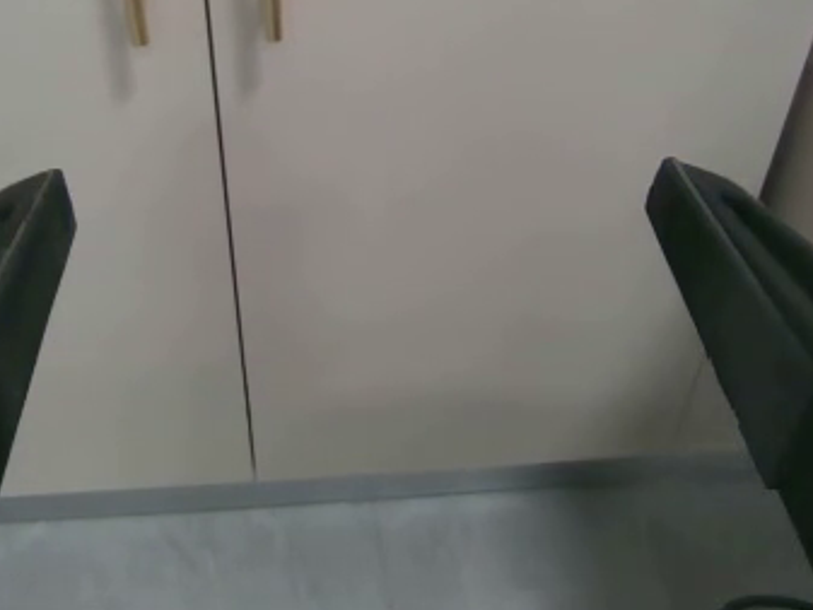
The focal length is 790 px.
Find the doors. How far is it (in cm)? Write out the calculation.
Pixel: (502, 73)
Endpoints: (225, 130), (778, 130)
Size in the image = 778 − 225 = 553 px
Real size ≈ 39.4 cm
Depth = focal length × real size ÷ size in the image = 790 × 39.4 ÷ 553 = 56.3 cm
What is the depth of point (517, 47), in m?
0.511
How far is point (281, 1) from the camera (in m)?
0.482
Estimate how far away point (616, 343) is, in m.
0.671
